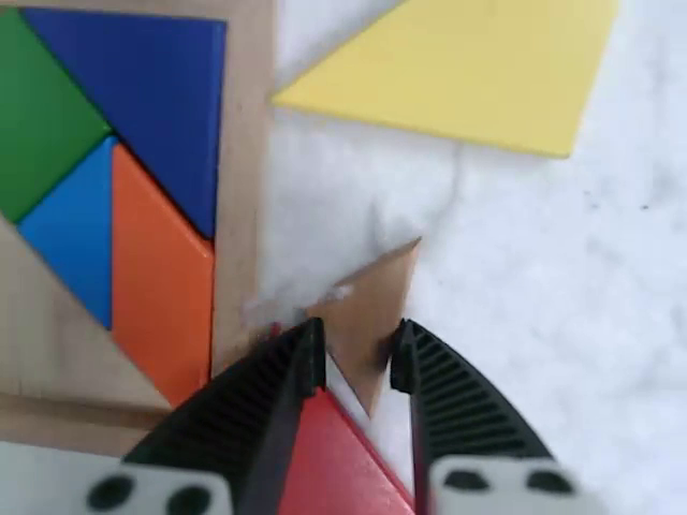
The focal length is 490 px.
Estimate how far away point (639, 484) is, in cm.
12.9
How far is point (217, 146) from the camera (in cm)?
11.2
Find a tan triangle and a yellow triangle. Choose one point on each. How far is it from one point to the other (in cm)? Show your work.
Tan triangle: pixel (361, 321), depth ≈ 11.9 cm
Yellow triangle: pixel (497, 72), depth ≈ 10.4 cm
Difference across the image ≈ 6.2 cm
Depth difference = 11.9 − 10.4 = 1.5 cm
Straight-line distance = √(difference across the image² + depth difference²) = √(6.2² + 1.5²) = 6.4 cm
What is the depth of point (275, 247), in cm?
12.4
